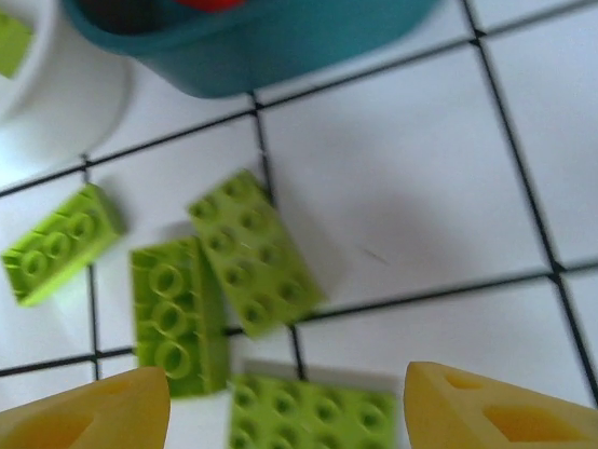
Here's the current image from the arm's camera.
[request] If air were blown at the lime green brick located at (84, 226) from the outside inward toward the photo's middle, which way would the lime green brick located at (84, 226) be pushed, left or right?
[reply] Right
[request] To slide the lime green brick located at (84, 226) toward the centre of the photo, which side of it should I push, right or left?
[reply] Left
